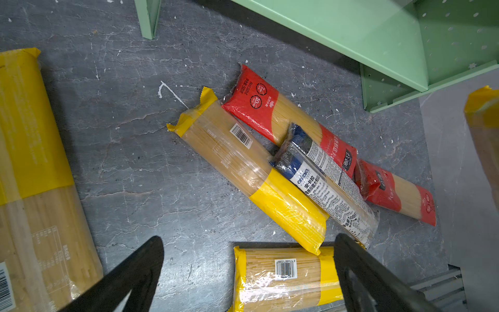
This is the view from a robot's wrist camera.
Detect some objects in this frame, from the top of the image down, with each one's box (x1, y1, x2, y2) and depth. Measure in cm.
- green metal shelf: [232, 0, 499, 112], 32.3 cm
- green metal shelf: [135, 0, 161, 40], 21.3 cm
- red pasta package: [222, 65, 357, 178], 28.8 cm
- yellow pasta package: [167, 87, 329, 255], 24.8 cm
- red pasta package: [355, 159, 436, 226], 34.7 cm
- yellow pasta package: [231, 247, 343, 312], 25.6 cm

